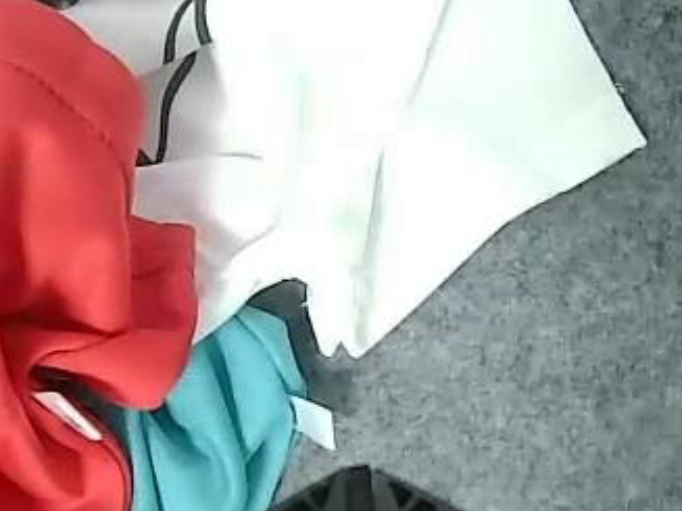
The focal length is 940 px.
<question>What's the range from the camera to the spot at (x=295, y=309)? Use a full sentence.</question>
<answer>The distance between the lens and the spot at (x=295, y=309) is 253 mm.</answer>
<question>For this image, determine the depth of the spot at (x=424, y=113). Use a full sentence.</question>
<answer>The spot at (x=424, y=113) appears at a camera distance of 245 mm.</answer>
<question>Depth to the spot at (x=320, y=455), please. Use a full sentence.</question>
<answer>Relative to the camera, the spot at (x=320, y=455) sits at a depth of 256 mm.</answer>
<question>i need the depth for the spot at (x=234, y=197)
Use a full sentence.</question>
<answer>The distance between the lens and the spot at (x=234, y=197) is 241 mm.</answer>
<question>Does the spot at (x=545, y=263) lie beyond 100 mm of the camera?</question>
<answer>Yes</answer>
